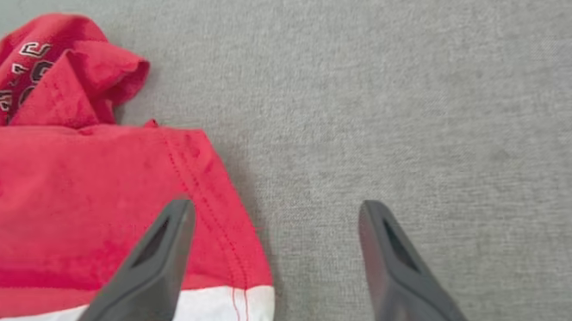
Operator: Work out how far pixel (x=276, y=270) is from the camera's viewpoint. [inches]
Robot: approximately 7.1 in
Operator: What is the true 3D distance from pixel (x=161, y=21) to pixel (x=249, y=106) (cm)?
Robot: approximately 11.2 cm
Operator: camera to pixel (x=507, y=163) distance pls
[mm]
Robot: approximately 162 mm
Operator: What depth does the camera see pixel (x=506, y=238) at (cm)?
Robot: approximately 15.1 cm
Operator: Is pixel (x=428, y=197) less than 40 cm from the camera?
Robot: yes
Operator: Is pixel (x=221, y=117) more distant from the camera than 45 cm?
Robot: no
